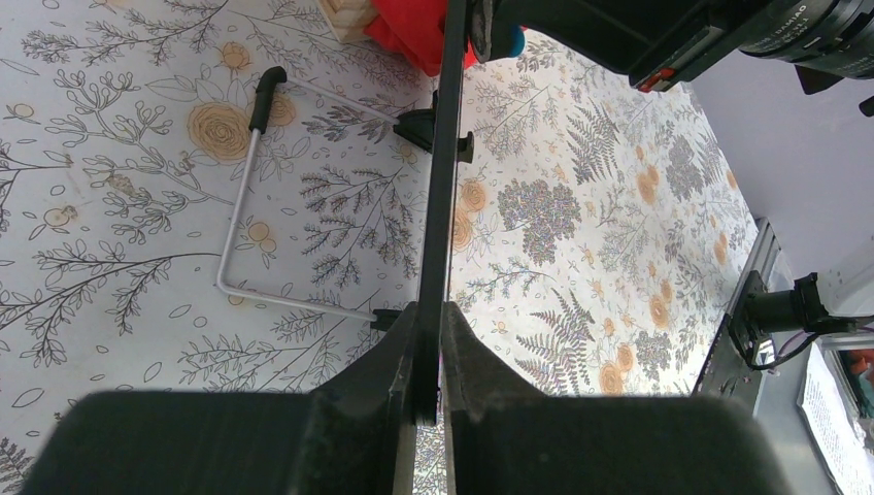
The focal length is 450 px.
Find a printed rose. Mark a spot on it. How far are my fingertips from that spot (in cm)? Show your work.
Where the fingertips would meet: pixel (430, 310), depth ≈ 14.9 cm
Printed rose: pixel (216, 119), depth ≈ 26.6 cm
Ahead = object depth − fingertip depth = 26.6 − 14.9 = 11.7 cm
Right of the fingertips ≈ -13.1 cm
Down from the fingertips ≈ -10.0 cm
Total distance = √(ahead² + right² + down²) = √(11.7² + (-13.1)² + (-10.0)²) = 20.2 cm
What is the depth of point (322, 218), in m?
0.294
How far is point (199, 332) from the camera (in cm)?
23.3
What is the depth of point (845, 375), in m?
0.948
